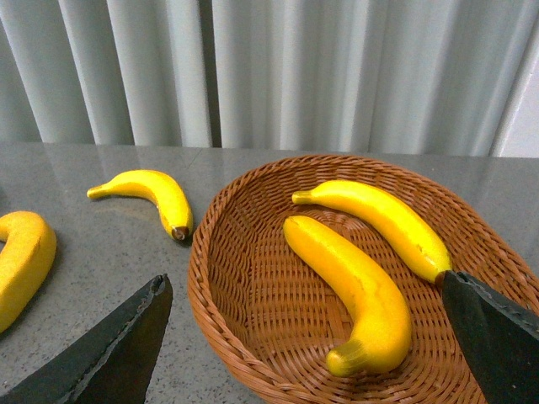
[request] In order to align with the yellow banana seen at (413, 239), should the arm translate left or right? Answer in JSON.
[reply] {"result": "right"}
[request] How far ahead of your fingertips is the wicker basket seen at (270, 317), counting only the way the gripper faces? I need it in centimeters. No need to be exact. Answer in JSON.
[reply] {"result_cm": 11}
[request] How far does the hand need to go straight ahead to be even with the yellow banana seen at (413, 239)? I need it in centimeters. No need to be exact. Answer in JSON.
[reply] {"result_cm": 18}
